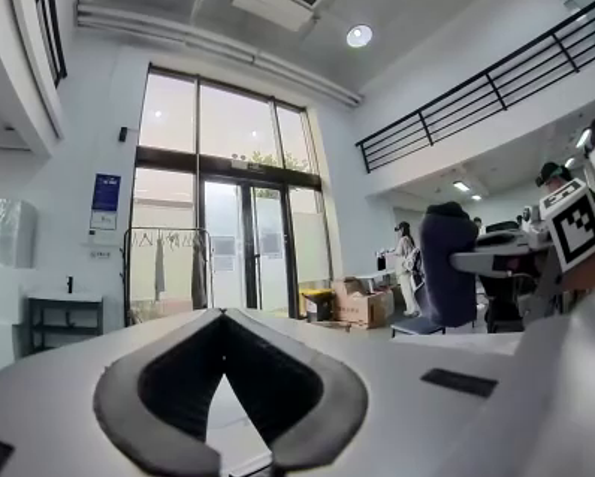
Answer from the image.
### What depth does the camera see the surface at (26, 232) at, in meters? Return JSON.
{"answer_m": 1.118}

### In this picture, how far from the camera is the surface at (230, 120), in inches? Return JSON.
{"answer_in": 130.9}

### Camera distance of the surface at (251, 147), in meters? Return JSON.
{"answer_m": 3.525}

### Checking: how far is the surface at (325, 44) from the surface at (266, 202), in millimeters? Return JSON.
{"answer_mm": 3872}

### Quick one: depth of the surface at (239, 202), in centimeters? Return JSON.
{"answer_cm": 324.8}

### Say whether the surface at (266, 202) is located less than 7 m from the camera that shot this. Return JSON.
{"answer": true}

